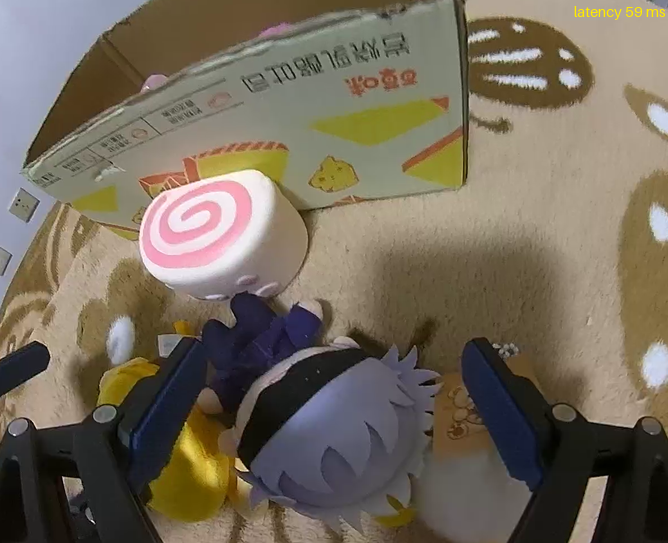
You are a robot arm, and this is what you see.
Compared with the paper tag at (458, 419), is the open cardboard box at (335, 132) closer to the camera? No
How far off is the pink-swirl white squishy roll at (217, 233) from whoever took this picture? Depth: 5.7 inches.
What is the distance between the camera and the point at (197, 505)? Roughly 4.7 inches from the viewpoint.
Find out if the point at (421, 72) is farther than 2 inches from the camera Yes
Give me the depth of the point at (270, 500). About 5.6 inches.
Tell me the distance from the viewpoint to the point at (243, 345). Around 5.7 inches.
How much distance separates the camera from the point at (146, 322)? That's 8.0 inches.
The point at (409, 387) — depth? Roughly 5.0 inches from the viewpoint.
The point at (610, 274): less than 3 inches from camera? No
